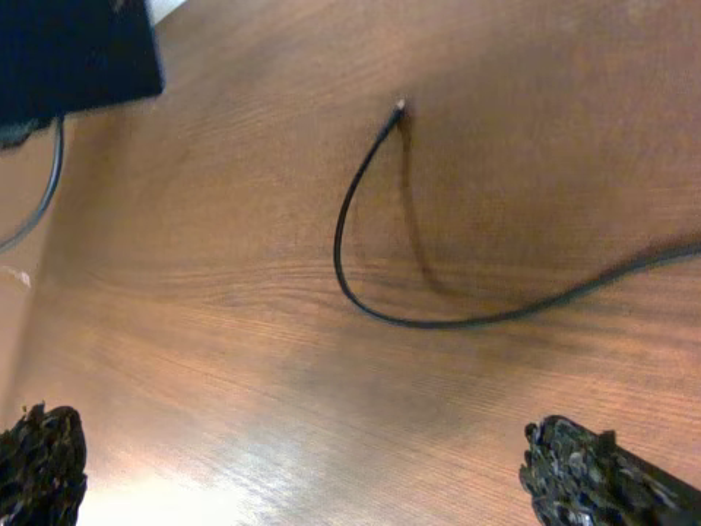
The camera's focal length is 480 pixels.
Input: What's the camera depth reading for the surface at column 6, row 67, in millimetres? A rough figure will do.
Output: about 197 millimetres
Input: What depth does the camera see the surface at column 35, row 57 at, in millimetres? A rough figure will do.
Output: about 204 millimetres
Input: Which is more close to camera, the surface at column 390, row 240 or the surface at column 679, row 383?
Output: the surface at column 679, row 383
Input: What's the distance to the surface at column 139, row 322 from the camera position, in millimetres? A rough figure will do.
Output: about 524 millimetres
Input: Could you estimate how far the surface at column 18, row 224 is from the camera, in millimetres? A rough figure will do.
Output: about 808 millimetres
